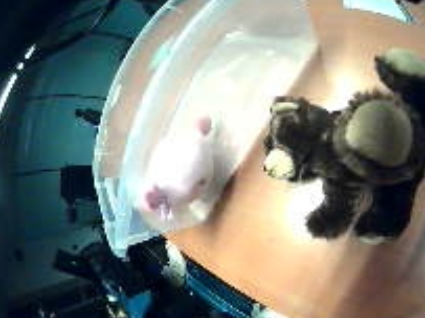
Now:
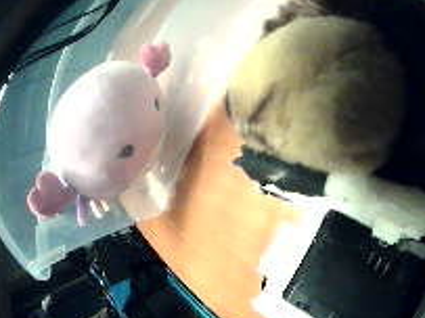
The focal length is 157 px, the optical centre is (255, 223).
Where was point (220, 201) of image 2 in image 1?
[245, 209]
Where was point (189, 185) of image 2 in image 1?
[223, 205]
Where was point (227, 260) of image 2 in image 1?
[249, 242]
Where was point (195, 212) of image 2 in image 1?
[228, 217]
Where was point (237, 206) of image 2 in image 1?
[255, 210]
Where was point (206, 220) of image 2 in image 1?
[235, 221]
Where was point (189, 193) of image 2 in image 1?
[224, 207]
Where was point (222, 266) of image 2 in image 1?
[246, 248]
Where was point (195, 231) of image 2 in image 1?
[227, 229]
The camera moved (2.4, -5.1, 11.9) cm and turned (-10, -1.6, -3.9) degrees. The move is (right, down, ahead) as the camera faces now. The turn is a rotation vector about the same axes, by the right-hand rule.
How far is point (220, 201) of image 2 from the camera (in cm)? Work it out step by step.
In image 1: (245, 209)
Lens distortion: small
With the camera's turn undone = (245, 209) rotated by (10, 1.6, 3.9) degrees = (251, 180)
Disparity in x = 251 - 220 = 31 px
Pixels from centre = 251 - 255 = -4 px
Depth = (focal length * move right - pixels from centre * move ahead) / disparity = (157 * 2.4 - (-4) * 11.9) / 31 = (376.8 - (-47.6)) / 31 = 424.4 / 31 = 13.7 cm
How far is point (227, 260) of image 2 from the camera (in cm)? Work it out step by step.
In image 1: (249, 242)
Lens distortion: small
With the camera's turn undone = (249, 242) rotated by (10, 1.6, 3.9) degrees = (253, 214)
Disparity in y = 214 - 260 = -46 px
Pixels from centre = 214 - 223 = -9 px
Depth = (focal length * move down - pixels from centre * move ahead) / disparity = (157 * (-5.1) - (-9) * 11.9) / (-46) = (-800.7 - (-107.1)) / (-46) = -693.6 / (-46) = 15.1 cm
